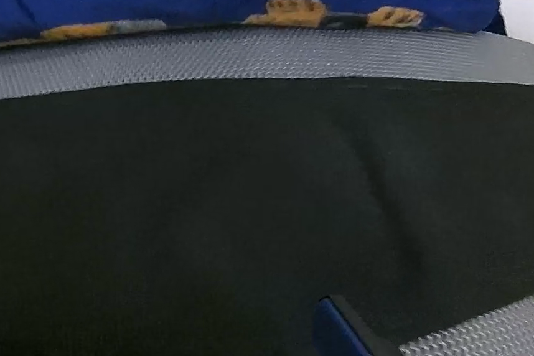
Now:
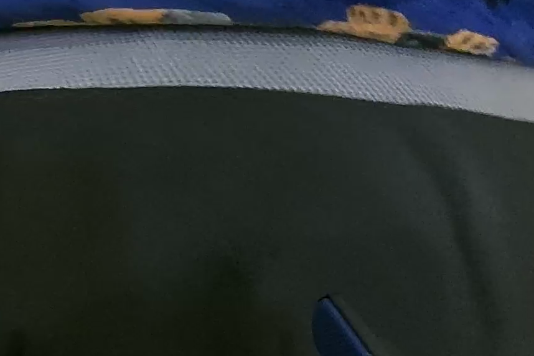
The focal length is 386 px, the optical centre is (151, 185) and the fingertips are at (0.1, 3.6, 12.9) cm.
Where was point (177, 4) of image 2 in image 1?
[119, 16]
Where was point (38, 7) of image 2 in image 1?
[5, 30]
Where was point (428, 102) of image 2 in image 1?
[350, 74]
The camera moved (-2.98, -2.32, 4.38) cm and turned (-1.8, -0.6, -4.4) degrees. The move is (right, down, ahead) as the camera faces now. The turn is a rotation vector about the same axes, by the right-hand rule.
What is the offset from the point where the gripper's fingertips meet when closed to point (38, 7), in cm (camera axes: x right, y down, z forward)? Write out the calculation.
Match in image 1: (5, 30)
Lens distortion: too large to triangulate
Depth ≈ 25.7 cm
Right of the camera ≈ -8.4 cm
Down from the camera ≈ -13.3 cm
From the fingertips = (right, down, depth) - fingertips = (-8.4, -13.3, 25.7) - (0.1, 3.6, 12.9) = (-8.5, -16.9, 12.8) cm
If I closed now, would that point be between the fingertips? no
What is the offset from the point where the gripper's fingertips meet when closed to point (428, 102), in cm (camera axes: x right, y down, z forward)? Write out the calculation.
Match in image 1: (350, 74)
Lens distortion: too large to triangulate
Depth ≈ 20.7 cm
Right of the camera ≈ 18.8 cm
Down from the camera ≈ -5.6 cm
From the fingertips = (right, down, depth) - fingertips = (18.8, -5.6, 20.7) - (0.1, 3.6, 12.9) = (18.7, -9.2, 7.8) cm
If I closed now, would that point be between the fingertips? no
